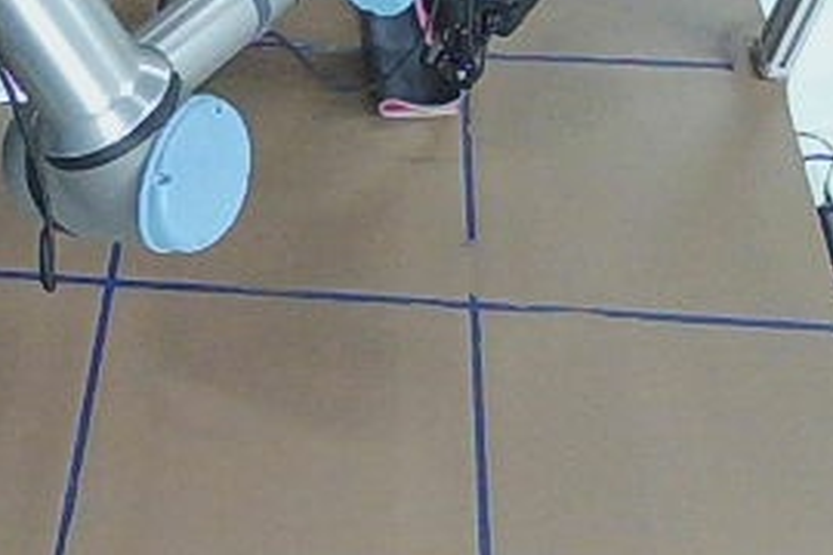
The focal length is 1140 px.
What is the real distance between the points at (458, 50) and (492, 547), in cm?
56.1
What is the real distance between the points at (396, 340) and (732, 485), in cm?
36.1
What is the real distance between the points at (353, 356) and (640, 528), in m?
0.331
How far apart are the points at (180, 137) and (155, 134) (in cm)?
1.8
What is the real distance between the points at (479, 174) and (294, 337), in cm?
32.5
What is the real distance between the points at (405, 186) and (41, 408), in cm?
49.9
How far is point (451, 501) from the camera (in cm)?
110.7
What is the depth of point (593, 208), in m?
1.321
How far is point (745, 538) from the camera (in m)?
1.083
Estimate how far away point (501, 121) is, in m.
1.401
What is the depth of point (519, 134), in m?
1.391
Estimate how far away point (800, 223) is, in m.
1.306
